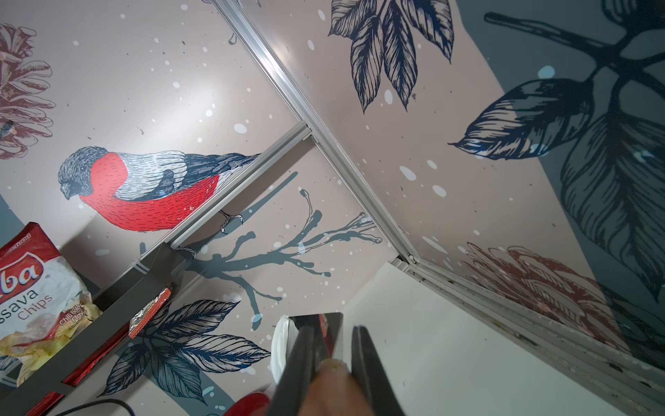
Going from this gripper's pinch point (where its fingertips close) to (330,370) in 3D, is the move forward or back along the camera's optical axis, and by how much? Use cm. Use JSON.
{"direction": "back", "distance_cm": 2.3}

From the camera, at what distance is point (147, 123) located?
0.505 meters

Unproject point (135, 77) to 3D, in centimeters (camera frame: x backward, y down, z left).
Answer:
(-49.1, -25.1, 41.9)

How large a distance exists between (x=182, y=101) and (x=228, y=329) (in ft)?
1.701

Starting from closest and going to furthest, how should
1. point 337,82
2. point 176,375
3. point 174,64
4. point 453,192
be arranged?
point 453,192 → point 337,82 → point 174,64 → point 176,375

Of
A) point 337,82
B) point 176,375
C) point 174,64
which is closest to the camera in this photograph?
point 337,82

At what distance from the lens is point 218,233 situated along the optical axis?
57.3 centimetres

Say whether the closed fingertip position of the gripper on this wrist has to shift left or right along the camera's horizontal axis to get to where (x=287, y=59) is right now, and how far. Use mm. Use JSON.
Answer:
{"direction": "left", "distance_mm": 94}

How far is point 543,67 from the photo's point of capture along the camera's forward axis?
0.165 m

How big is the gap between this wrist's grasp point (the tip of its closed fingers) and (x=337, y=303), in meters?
0.597

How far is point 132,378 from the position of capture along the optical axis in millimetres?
537

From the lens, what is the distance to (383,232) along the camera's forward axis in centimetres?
65.8

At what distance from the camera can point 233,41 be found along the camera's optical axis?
536 millimetres

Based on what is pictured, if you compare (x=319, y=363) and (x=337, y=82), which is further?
(x=337, y=82)

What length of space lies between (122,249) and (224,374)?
371 millimetres

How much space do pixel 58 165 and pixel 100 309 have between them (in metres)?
0.285

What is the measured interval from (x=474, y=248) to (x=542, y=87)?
11.08 inches

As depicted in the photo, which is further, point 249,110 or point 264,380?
point 264,380

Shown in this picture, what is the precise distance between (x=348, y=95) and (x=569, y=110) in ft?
0.929

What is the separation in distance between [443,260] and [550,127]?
405 mm

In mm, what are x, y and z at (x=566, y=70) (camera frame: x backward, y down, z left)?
(-157, -85, -158)

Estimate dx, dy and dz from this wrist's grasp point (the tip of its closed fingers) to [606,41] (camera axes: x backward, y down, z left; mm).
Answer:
(-40, -140, -158)

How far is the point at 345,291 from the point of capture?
0.661 m

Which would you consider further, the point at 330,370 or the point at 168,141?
the point at 168,141

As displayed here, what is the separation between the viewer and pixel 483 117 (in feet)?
0.745

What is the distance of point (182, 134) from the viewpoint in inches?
20.70

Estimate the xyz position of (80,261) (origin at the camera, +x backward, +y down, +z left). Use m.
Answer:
(-0.493, 0.111, 0.536)
